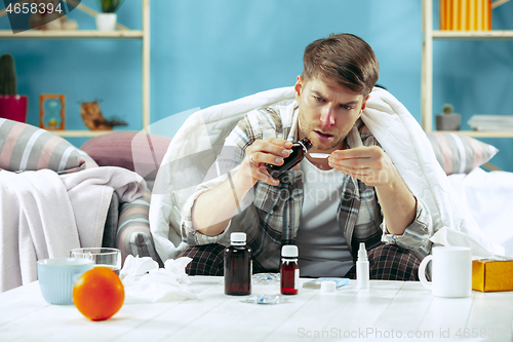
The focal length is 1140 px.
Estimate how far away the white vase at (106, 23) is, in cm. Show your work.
Edge pixels: (95, 22), (116, 22)
Real size: about 8.0 cm
Size in the image = 116 - 95 = 21 px
Depth = focal length * real size / size in the image = 1140 * 8.0 / 21 = 434.3 cm
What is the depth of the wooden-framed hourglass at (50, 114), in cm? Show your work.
Edge pixels: (52, 94), (52, 129)
Real size: about 14.3 cm
Size in the image = 129 - 94 = 35 px
Depth = focal length * real size / size in the image = 1140 * 14.3 / 35 = 465.8 cm
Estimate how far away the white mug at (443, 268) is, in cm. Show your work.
Edge pixels: (418, 272), (472, 272)
Real size: about 10.2 cm
Size in the image = 472 - 418 = 54 px
Depth = focal length * real size / size in the image = 1140 * 10.2 / 54 = 215.3 cm
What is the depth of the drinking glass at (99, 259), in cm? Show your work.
Edge pixels: (70, 250), (120, 269)
Real size: about 10.4 cm
Size in the image = sqrt((120 - 70)^2 + (269 - 250)^2) = 53 px
Depth = focal length * real size / size in the image = 1140 * 10.4 / 53 = 223.7 cm
